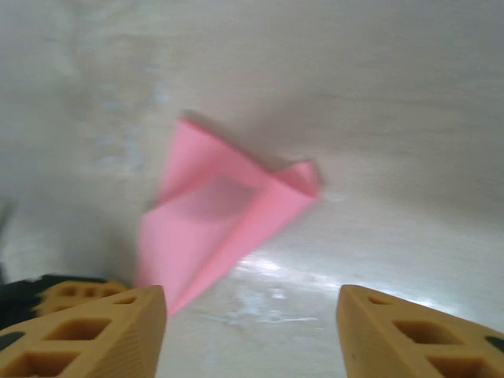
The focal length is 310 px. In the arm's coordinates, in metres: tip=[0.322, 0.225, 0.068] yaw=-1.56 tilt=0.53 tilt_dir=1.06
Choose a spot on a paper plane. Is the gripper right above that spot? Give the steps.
Paper plane: pixel (220, 220)
Where the gripper would land: (309, 237)
Gap right in the image ≈ -0.045 m
Gap up in the image ≈ 0.002 m
Image right, in the arm's axes = (cos(yaw), sin(yaw)) = (cos(-1.56), sin(-1.56)) = (0.011, -1.000)
Image up, in the arm's axes = (-sin(yaw), cos(yaw)) = (1.000, 0.011)
Move = gap right × image right + gap up × image up = -0.045 × (0.011, -1.000) + 0.002 × (1.000, 0.011) = (0.002, 0.045) m
Goal = tip + move = (0.322, 0.225) + (0.002, 0.045) = (0.324, 0.270) m
Distance to move = √(0.002² + 0.045²) = 0.045 m
Lined up (within 0.02 m)? 0.045 ≥ 0.02, so no
